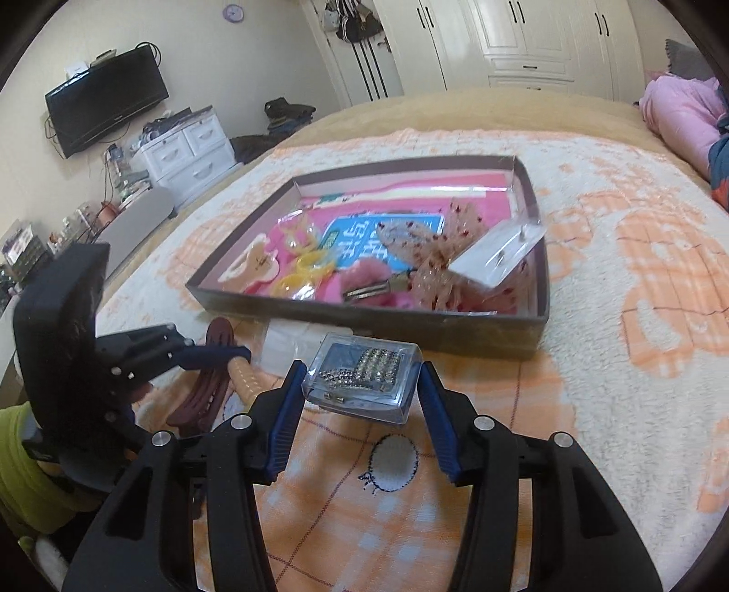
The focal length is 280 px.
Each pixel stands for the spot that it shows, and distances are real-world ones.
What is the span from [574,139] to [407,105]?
0.783m

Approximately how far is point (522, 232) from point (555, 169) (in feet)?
0.723

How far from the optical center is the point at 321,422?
14.8cm

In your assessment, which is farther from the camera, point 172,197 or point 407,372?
point 172,197

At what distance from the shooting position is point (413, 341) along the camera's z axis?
16.4 centimetres

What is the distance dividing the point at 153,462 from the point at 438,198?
1.031 feet

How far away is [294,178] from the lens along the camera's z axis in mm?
376

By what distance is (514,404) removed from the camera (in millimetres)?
123

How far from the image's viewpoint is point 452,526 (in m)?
0.087

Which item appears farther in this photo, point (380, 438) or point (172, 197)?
point (172, 197)

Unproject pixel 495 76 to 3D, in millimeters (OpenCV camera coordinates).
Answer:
(1114, -1874, 1642)

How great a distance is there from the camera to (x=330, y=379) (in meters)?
0.112

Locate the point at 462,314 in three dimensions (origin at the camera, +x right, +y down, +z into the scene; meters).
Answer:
(0.048, 0.009, 0.132)

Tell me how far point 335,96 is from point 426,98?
7.949ft

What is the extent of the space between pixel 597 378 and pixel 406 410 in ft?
0.370

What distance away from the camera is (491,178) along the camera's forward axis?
10.74 inches

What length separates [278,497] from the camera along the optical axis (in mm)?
115

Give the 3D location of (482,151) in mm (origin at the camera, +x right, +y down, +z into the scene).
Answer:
(175, -215, 351)

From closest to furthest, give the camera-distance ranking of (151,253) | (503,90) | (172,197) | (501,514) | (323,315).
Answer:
(501,514) → (323,315) → (151,253) → (503,90) → (172,197)

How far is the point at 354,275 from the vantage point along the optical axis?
7.29 inches

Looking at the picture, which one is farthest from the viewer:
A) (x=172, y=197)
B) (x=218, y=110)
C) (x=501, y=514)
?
(x=218, y=110)

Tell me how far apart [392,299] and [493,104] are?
2.910 ft

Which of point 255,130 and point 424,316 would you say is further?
point 255,130
